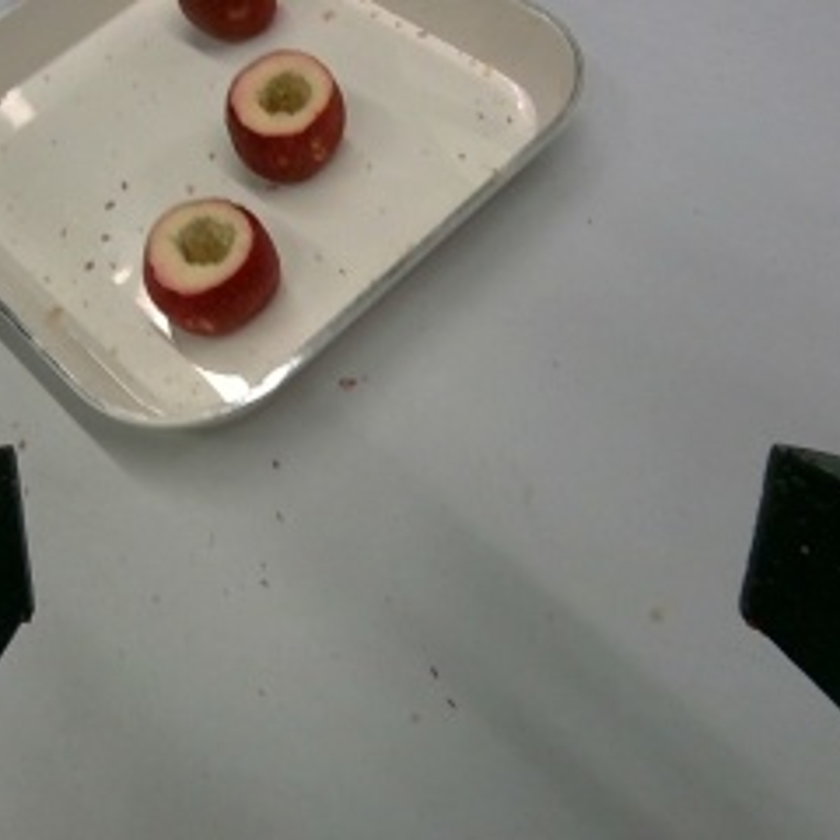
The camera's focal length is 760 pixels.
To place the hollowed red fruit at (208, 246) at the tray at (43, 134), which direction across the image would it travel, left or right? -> left
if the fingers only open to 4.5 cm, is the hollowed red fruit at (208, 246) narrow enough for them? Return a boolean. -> true
